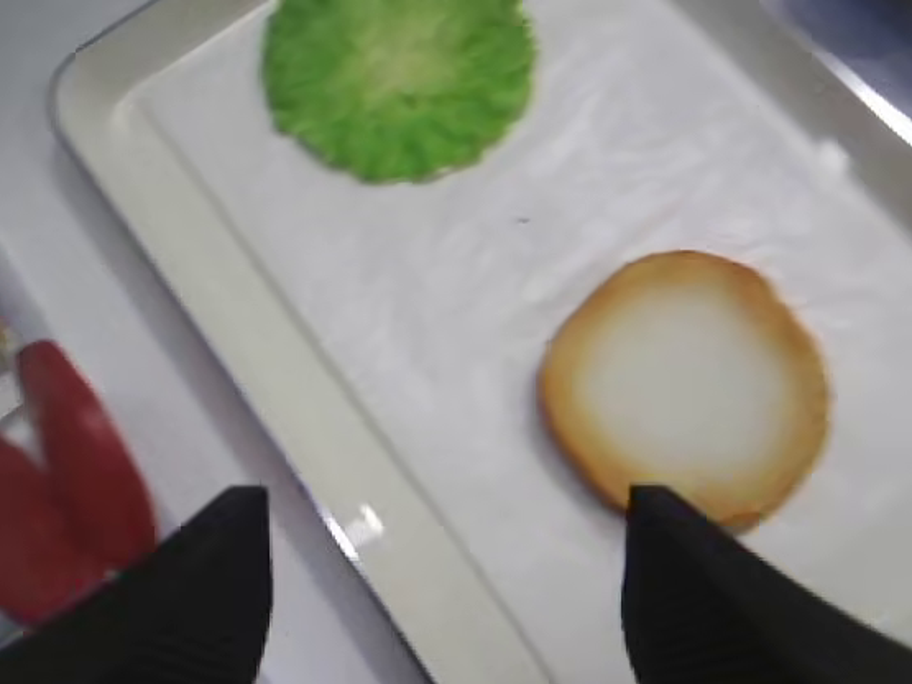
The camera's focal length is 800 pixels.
remaining fingertip advance to the tomato slices at x=33, y=500 in mm? Answer in JSON. Answer: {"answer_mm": 137}
what sideways move puts the gripper in line with the tomato slices at x=33, y=500 in mm? Answer in JSON. Use signs: + is right. Answer: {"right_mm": -139}
